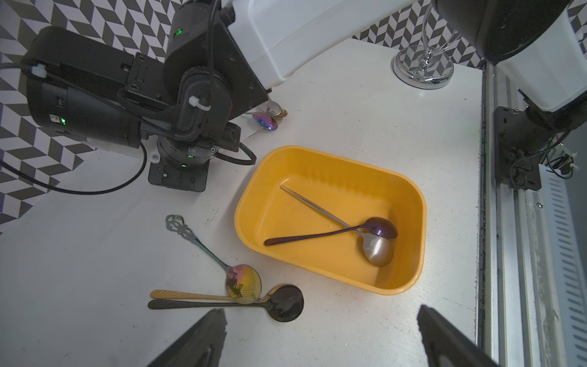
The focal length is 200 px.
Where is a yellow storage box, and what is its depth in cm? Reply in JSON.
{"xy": [254, 204], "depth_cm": 31.0}
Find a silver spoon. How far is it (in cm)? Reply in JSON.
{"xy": [376, 250], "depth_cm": 29.5}
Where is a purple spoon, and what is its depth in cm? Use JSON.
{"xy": [330, 233], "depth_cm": 32.0}
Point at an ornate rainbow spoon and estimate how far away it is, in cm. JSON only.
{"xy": [243, 283], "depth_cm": 27.3}
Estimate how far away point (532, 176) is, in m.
0.358
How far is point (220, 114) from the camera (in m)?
0.173
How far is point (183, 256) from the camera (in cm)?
31.0
